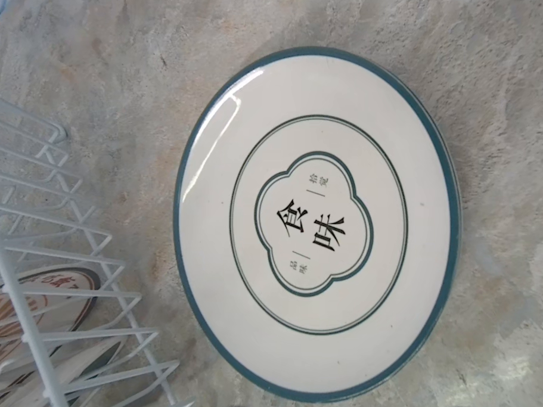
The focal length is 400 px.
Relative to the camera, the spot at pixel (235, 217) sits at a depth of 10.2 inches.
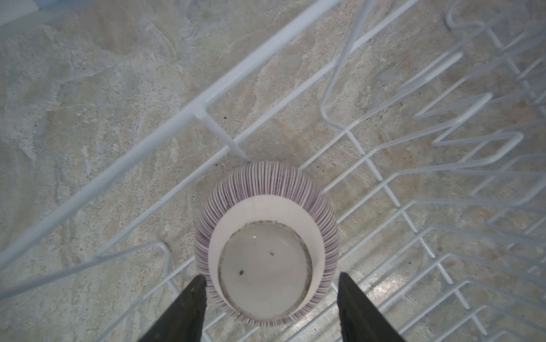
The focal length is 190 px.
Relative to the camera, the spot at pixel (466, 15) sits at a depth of 7.2 inches.
